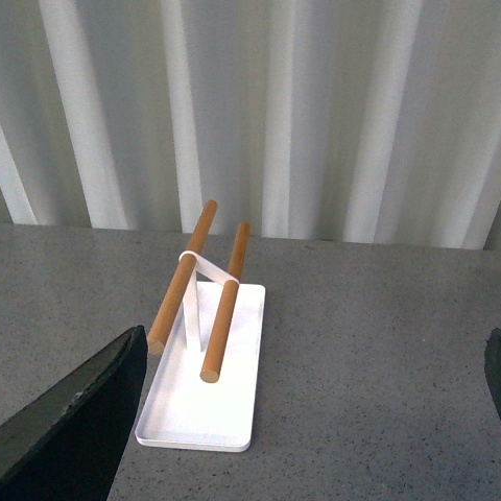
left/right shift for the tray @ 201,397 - 0.083 metres left.
